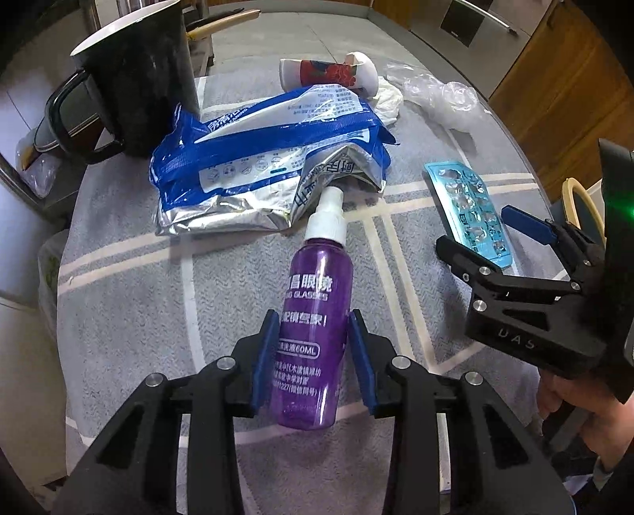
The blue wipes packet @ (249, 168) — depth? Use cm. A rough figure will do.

Approx. 14 centimetres.

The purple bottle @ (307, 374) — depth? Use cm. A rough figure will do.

Approx. 9 centimetres.

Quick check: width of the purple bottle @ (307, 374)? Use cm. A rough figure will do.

Approx. 3 centimetres.

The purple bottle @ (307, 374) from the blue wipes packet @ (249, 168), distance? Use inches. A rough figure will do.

Approx. 5 inches.

